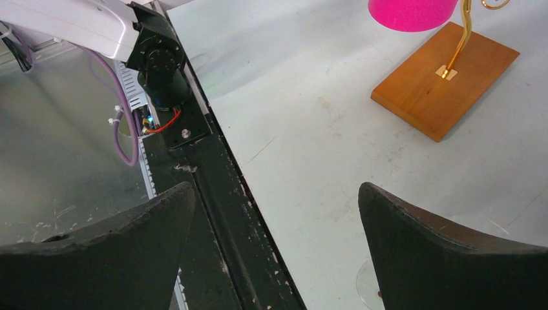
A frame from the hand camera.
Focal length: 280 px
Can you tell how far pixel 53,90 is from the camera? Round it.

About 53 centimeters.

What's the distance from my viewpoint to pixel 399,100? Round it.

About 41 centimeters.

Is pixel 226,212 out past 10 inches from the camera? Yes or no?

Yes.

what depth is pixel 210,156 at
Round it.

About 42 centimeters.

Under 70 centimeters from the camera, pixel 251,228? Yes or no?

Yes.

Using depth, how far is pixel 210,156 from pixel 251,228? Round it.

About 13 centimeters.

